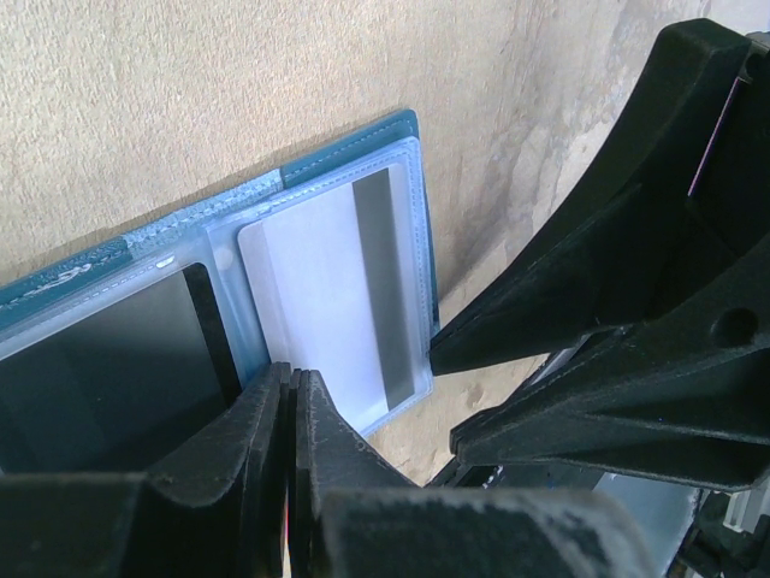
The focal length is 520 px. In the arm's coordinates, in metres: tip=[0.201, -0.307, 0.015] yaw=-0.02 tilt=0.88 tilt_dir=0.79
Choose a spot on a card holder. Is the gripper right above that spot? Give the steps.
Card holder: pixel (71, 372)
Where the gripper would land: (282, 372)
Error right in the picture ~ -0.057 m
Error up in the picture ~ 0.016 m
Picture right, in the arm's axes = (cos(yaw), sin(yaw)) = (cos(-0.02), sin(-0.02)) = (1.000, -0.020)
Picture up, in the arm's axes = (-sin(yaw), cos(yaw)) = (0.020, 1.000)
Move = error right * picture right + error up * picture up = -0.057 * (1.000, -0.020) + 0.016 * (0.020, 1.000) = (-0.057, 0.017) m
Target = tip + move = (0.201, -0.307) + (-0.057, 0.017) = (0.144, -0.290) m
Distance to move = sqrt((-0.057)**2 + 0.017**2) = 0.059 m
Lined up (within 0.02 m)? 0.059 >= 0.02, so no
